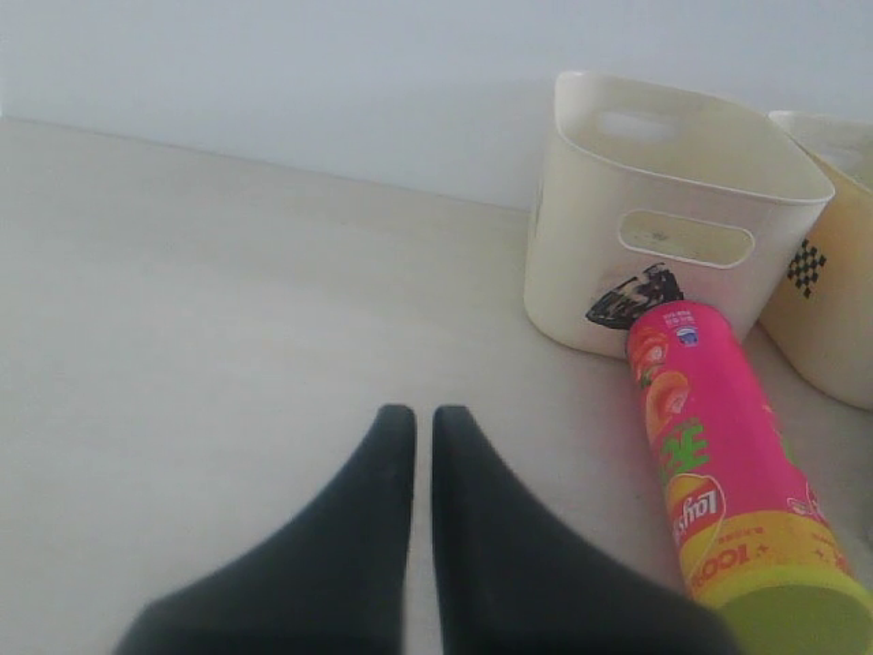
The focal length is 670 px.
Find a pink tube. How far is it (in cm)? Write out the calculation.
Location: (716, 457)
Endpoints: (672, 528), (793, 465)
Size in pixels = sqrt((793 - 672)^2 + (528 - 465)^2) = 136 px
Actual size ≈ 6.2 cm
Distance from the camera = focal length * actual size / size in pixels = 670 * 6.2 / 136 = 30.5 cm
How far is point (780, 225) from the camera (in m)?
0.40
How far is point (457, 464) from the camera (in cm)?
9.0
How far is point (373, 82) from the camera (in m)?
0.62
